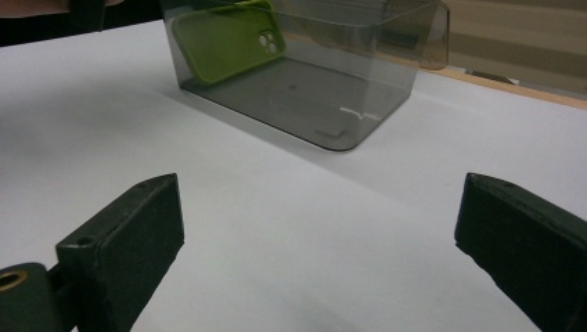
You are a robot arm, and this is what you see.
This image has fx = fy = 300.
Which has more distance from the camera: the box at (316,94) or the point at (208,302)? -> box at (316,94)
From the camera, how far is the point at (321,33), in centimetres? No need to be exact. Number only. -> 20
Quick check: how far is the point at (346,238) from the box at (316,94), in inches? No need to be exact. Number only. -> 4
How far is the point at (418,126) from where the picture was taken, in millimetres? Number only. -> 289
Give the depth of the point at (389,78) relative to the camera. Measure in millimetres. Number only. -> 254
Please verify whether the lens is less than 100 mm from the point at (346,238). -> no
